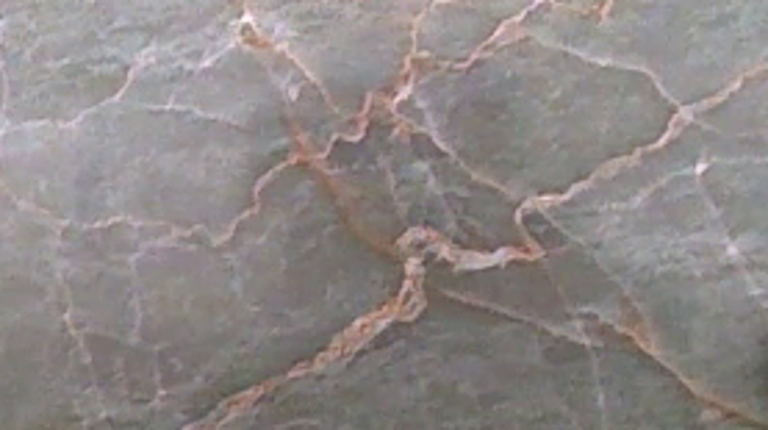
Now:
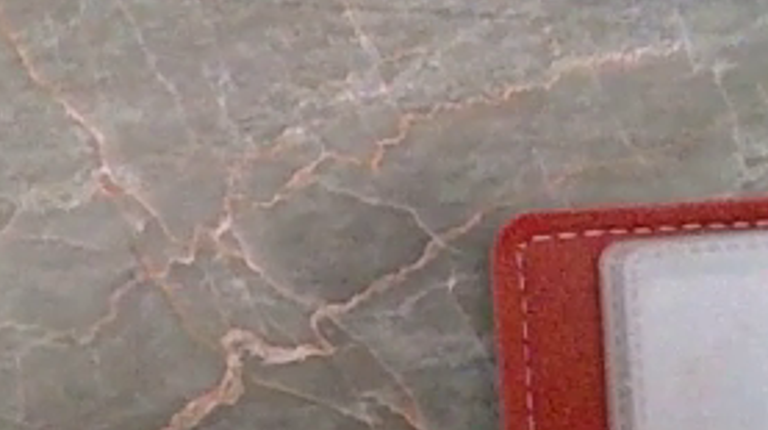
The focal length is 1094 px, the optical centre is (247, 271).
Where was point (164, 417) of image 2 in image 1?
[323, 338]
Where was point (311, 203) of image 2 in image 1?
[520, 64]
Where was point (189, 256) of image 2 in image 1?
[358, 132]
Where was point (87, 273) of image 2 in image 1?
[223, 153]
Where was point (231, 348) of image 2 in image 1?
[410, 250]
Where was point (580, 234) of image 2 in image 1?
moved
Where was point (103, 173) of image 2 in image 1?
[245, 23]
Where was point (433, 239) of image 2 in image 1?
[679, 112]
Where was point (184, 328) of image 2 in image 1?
[350, 225]
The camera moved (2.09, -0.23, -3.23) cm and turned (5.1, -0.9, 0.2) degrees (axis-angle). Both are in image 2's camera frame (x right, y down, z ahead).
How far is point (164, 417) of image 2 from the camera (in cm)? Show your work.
In image 1: (323, 338)
Lens distortion: small
Corrected for the turn = (323, 338) rotated by (-5.1, 0.9, -0.2) degrees = (342, 436)
Disparity in x = 342 - 164 = 178 px
Pixels from centre = 342 - 247 = 95 px
Depth = (focal length × move right - pixels from centre × move ahead) / disparity = (1094 × 2.09 - 95 × (-3.23)) / 178 = (2286.46 - (-306.85)) / 178 = 2593.31 / 178 = 14.6 cm
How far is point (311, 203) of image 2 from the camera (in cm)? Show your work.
In image 1: (520, 64)
Lens distortion: small
Corrected for the turn = (520, 64) rotated by (-5.1, 0.9, -0.2) degrees = (534, 162)
Disparity in x = 534 - 311 = 223 px
Pixels from centre = 534 - 247 = 287 px
Depth = (focal length × move right - pixels from centre × move ahead) / disparity = (1094 × 2.09 - 287 × (-3.23)) / 223 = (2286.46 - (-927.01)) / 223 = 3213.47 / 223 = 14.4 cm
